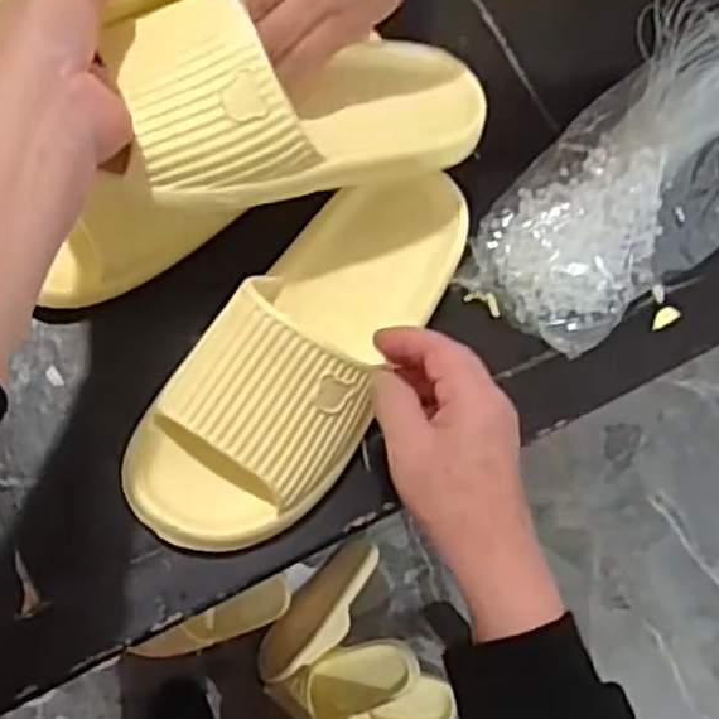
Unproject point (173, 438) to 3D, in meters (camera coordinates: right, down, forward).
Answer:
(-0.107, 0.046, 0.494)

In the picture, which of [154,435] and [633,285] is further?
[633,285]

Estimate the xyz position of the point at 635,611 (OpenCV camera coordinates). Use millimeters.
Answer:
(443, 418, 1486)

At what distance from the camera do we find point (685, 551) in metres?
1.531

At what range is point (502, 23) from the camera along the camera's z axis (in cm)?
63.8

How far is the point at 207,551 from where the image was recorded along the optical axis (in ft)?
1.597

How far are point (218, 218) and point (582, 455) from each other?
117.6 centimetres

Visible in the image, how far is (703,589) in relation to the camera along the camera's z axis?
1524mm

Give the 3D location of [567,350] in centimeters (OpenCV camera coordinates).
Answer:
(11.5, -0.3, 52.8)

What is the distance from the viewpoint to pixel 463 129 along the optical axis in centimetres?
51.0

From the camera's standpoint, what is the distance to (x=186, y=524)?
483 mm

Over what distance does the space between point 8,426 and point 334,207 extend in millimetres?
233

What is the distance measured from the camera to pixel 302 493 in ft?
1.610

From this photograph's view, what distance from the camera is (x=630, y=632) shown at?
4.879 feet

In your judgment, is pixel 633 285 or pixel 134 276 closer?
pixel 134 276

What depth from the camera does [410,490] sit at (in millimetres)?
419

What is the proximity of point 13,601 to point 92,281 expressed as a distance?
0.186 m

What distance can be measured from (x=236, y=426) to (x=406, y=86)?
21.2 centimetres

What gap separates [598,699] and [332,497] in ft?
0.590
